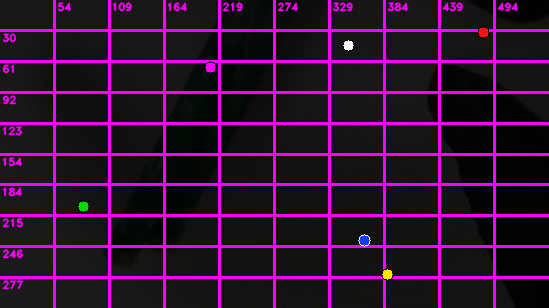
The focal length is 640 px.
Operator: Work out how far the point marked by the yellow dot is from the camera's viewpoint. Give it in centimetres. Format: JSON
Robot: {"result_cm": 19.1}
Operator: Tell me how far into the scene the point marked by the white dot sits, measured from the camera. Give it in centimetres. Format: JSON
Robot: {"result_cm": 17.1}
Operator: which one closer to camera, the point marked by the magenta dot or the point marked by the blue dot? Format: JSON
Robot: {"result": "point marked by the magenta dot"}
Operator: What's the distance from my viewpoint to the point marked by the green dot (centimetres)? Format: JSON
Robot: {"result_cm": 17.9}
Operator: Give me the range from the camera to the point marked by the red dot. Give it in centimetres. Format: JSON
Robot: {"result_cm": 16.9}
